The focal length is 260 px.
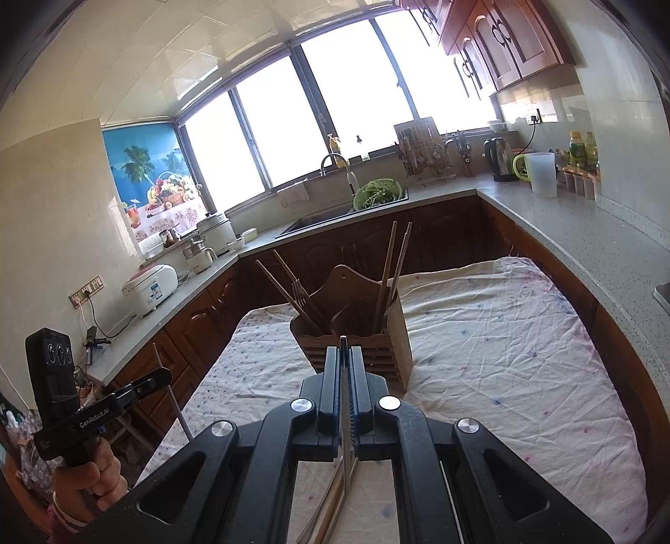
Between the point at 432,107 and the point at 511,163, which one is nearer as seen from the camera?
the point at 511,163

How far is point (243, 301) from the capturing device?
4.987ft

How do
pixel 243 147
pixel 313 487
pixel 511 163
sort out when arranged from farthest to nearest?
1. pixel 243 147
2. pixel 511 163
3. pixel 313 487

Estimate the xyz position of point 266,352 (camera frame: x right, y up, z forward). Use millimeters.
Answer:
(-170, -150, 563)

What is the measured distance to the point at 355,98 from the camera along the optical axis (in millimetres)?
1530

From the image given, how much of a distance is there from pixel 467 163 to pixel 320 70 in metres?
1.310

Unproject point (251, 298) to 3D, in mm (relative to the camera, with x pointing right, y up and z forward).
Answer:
(-575, -75, 1591)

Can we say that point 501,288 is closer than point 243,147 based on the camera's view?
Yes

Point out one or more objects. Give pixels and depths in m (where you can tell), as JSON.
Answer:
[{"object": "fork", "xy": [298, 289], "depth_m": 0.391}, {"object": "holder", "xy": [368, 347], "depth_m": 0.323}, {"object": "green colander", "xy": [376, 191], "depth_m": 1.442}, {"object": "grey counter", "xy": [565, 226]}]

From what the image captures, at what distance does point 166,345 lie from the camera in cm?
95.8

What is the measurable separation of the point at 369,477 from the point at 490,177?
1.471 meters

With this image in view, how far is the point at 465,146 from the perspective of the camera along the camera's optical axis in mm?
1223

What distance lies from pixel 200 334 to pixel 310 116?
171.1 centimetres

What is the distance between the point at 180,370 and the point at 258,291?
76.2 cm

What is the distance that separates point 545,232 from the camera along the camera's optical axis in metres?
0.470

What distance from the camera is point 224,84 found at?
5.120 feet

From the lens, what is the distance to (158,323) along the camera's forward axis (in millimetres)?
939

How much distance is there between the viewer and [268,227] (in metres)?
2.001
